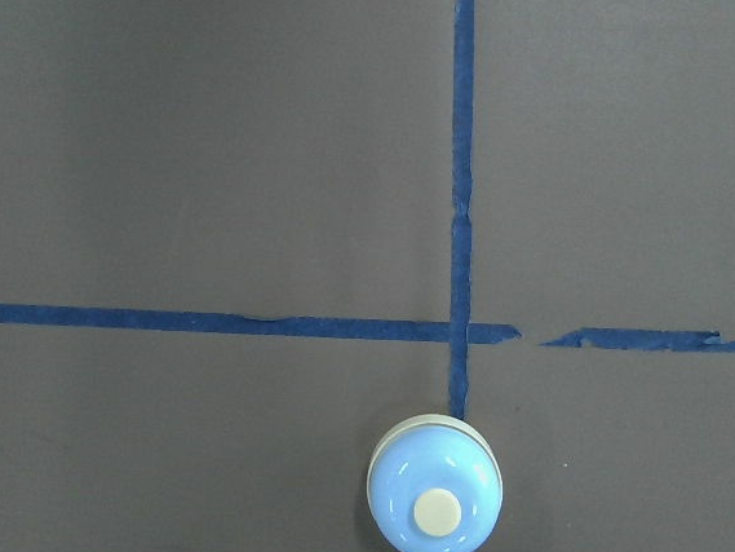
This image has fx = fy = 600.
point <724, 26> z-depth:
11.4in
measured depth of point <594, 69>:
11.5in
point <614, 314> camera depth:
11.4in
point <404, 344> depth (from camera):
11.6in
